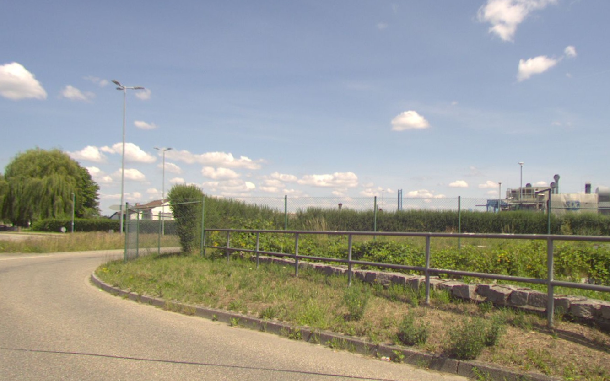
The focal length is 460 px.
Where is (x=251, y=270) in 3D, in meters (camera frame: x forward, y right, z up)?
(10.63, -1.21, -1.80)

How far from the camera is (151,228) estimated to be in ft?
217

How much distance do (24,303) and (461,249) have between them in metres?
11.5

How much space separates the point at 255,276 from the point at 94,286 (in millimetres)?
4308

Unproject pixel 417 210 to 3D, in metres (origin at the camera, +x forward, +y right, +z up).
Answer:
(32.59, 8.15, -1.42)

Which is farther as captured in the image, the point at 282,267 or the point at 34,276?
the point at 34,276

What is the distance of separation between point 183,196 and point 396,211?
762 inches

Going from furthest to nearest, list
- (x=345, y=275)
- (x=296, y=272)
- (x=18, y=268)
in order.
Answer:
(x=18, y=268) > (x=296, y=272) > (x=345, y=275)

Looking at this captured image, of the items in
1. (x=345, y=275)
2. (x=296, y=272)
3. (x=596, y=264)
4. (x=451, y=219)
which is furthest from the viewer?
(x=451, y=219)

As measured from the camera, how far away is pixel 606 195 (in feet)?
220

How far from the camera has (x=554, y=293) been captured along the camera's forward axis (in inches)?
428

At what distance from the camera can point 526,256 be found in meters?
13.1

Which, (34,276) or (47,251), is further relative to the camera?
(47,251)

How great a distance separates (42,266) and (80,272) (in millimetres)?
2981

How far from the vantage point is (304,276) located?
9322mm

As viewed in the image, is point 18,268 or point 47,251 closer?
point 18,268

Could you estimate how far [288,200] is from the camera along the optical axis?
15.1 m

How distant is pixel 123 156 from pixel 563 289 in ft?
88.4

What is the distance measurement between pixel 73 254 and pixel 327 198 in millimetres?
15907

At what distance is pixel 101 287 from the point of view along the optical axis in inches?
423

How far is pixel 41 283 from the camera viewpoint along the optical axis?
11609 mm

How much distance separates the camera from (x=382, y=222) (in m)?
32.1

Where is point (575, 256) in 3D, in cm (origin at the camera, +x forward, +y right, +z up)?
(1346, 833, -198)
